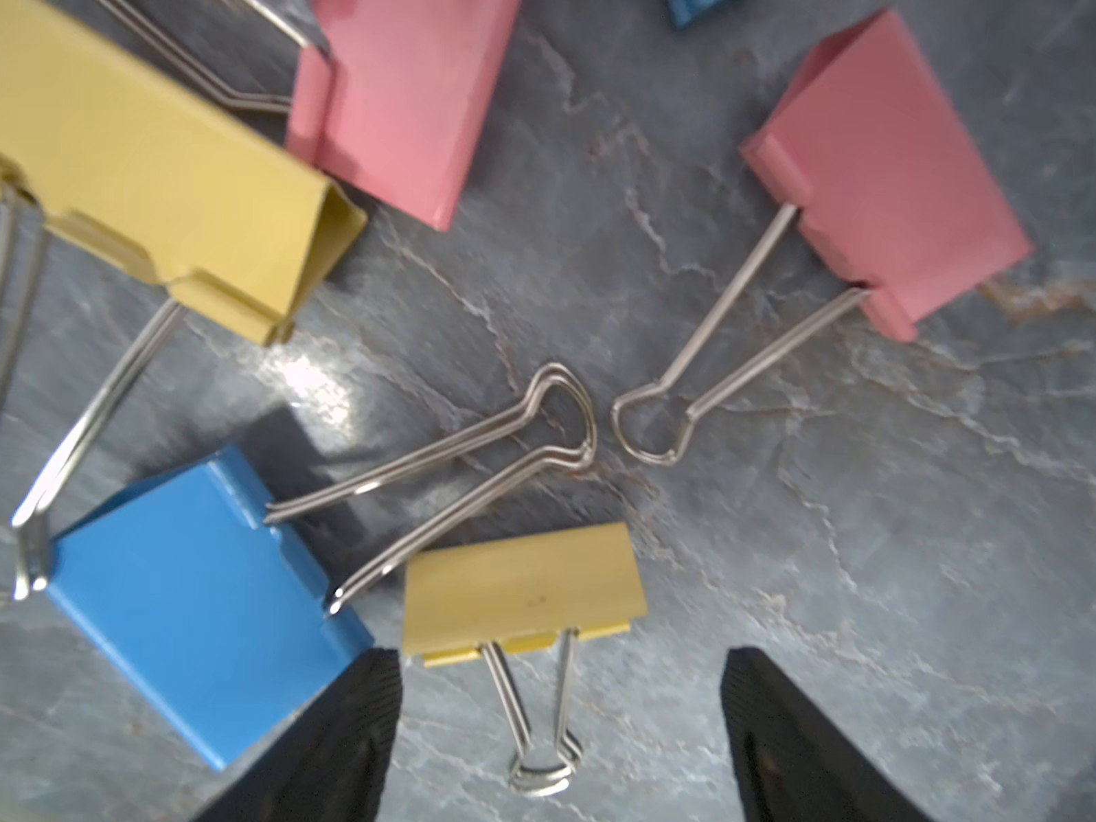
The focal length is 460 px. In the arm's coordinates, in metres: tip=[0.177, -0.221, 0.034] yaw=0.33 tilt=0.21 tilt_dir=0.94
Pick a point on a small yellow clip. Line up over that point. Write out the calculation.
Small yellow clip: at (523, 588)
Going straight down, the gripper lands at: (534, 586)
Error right in the picture: about -0.005 m
Error up in the picture: about 0.011 m
Picture right, in the arm's axes = (cos(yaw), sin(yaw)) = (cos(0.33), sin(0.33)) = (0.946, 0.324)
Picture up, in the arm's axes = (-sin(yaw), cos(yaw)) = (-0.324, 0.946)
Move = error right * picture right + error up * picture up = -0.005 * (0.946, 0.324) + 0.011 * (-0.324, 0.946) = (-0.008, 0.009) m
Goal = tip + move = (0.177, -0.221) + (-0.008, 0.009) = (0.169, -0.212) m
Length of the move = sqrt((-0.008)^2 + 0.009^2) = 0.012 m
Lined up before the move (within 0.02 m)? 0.012 < 0.02, so yes
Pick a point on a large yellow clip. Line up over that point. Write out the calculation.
Large yellow clip: at (128, 172)
Going straight down, the gripper lands at: (534, 586)
Error right in the picture: about -0.058 m
Error up in the picture: about 0.086 m
Picture right, in the arm's axes = (cos(yaw), sin(yaw)) = (cos(0.33), sin(0.33)) = (0.946, 0.324)
Picture up, in the arm's axes = (-sin(yaw), cos(yaw)) = (-0.324, 0.946)
Move = error right * picture right + error up * picture up = -0.058 * (0.946, 0.324) + 0.086 * (-0.324, 0.946) = (-0.083, 0.063) m
Goal = tip + move = (0.177, -0.221) + (-0.083, 0.063) = (0.094, -0.158) m
Length of the move = sqrt((-0.083)^2 + 0.063^2) = 0.104 m
Lined up before the move (within 0.02 m)? 0.104 >= 0.02, so no
